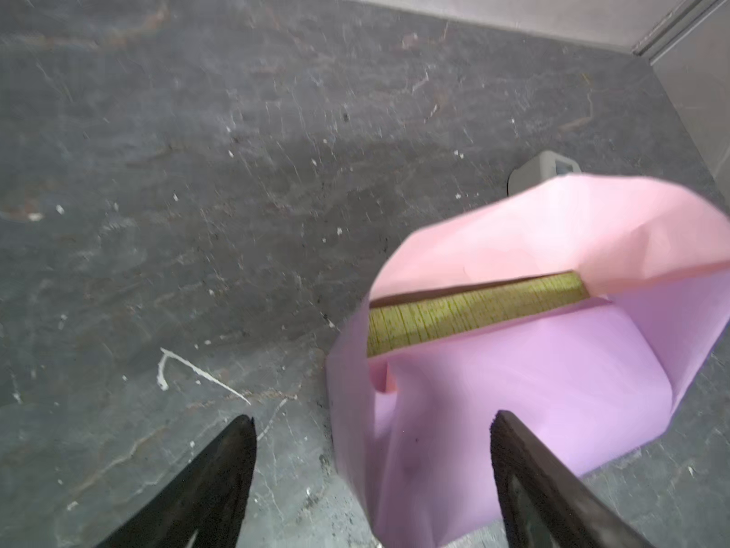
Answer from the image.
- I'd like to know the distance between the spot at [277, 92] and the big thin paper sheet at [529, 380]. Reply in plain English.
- The big thin paper sheet at [529, 380] lies at a distance from the spot at [277, 92] of about 0.32 m.
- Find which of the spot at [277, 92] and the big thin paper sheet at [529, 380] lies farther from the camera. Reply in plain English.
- Measured from the camera, the farther of the spot at [277, 92] and the big thin paper sheet at [529, 380] is the spot at [277, 92].
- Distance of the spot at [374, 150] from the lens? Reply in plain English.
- The spot at [374, 150] has a depth from the camera of 0.31 m.
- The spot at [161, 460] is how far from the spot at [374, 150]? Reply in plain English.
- The distance from the spot at [374, 150] to the spot at [161, 460] is 0.29 m.
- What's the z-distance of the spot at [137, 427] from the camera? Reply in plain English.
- The image puts the spot at [137, 427] at a depth of 0.20 m.
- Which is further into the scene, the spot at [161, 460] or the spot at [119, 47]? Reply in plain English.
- For the spot at [161, 460] versus the spot at [119, 47], the deeper object is the spot at [119, 47].
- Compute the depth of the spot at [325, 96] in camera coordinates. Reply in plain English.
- In camera coordinates, the spot at [325, 96] has a depth of 0.31 m.
